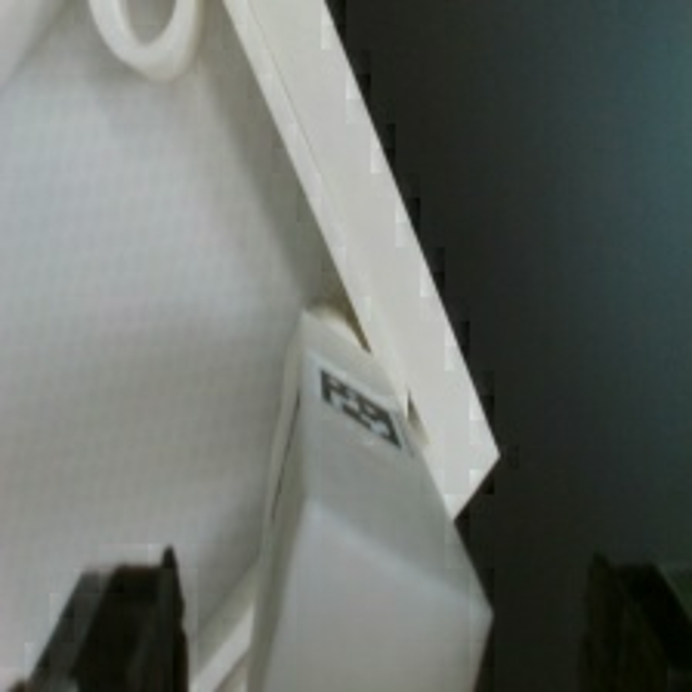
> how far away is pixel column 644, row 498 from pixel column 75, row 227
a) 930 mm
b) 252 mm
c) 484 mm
b
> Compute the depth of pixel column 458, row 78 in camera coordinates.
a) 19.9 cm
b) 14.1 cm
a
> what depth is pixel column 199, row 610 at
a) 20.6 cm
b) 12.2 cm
a
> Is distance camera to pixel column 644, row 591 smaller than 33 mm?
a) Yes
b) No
b
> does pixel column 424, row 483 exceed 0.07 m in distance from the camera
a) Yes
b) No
a
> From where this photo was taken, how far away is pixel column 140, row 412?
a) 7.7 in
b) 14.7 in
a
